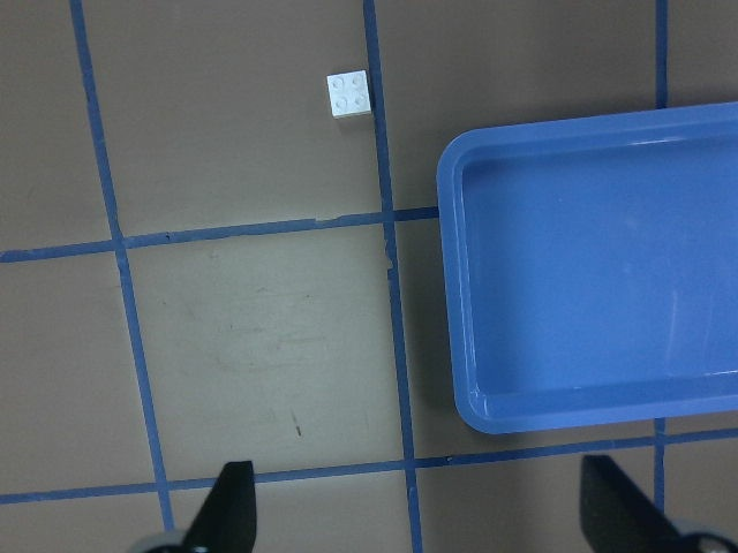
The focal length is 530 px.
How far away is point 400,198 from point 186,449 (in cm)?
31.2

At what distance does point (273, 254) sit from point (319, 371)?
0.117 metres

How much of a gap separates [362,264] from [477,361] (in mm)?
140

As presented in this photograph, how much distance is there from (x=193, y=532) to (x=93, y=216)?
0.428 metres

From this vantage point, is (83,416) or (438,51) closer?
(438,51)

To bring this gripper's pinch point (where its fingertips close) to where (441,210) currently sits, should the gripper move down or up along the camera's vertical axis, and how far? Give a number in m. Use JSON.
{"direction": "up", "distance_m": 0.114}

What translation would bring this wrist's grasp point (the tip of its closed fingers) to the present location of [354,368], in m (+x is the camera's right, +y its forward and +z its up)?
(-0.029, 0.337, -0.026)

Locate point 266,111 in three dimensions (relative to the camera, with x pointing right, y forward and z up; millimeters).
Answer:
(-89, 455, 143)

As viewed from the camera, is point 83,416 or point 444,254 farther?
point 83,416

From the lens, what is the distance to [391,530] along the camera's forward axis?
527 mm

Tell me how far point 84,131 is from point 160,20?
11.5 cm

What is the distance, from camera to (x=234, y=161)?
1.517 ft

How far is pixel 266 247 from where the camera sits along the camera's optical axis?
476 mm

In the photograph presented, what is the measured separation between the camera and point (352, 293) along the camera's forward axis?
48.4cm

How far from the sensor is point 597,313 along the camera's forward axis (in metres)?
0.487

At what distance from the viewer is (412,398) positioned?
0.502m

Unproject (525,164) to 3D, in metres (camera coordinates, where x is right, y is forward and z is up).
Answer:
(0.133, 0.463, 0.099)

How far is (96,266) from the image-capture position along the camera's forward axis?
479mm

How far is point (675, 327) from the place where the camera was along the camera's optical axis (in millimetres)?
489

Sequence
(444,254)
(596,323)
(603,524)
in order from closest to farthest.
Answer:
(603,524), (444,254), (596,323)

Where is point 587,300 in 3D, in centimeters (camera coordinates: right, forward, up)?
(19.5, 48.4, -1.9)

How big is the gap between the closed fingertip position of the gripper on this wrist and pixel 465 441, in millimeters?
371

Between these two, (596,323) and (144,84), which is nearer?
(144,84)

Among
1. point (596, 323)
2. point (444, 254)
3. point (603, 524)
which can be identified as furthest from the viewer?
point (596, 323)

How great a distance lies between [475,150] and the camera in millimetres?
436

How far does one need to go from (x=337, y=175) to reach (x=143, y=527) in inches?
15.44

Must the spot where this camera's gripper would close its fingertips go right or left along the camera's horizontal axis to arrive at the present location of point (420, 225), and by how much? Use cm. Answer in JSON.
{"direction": "right", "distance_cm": 3.0}
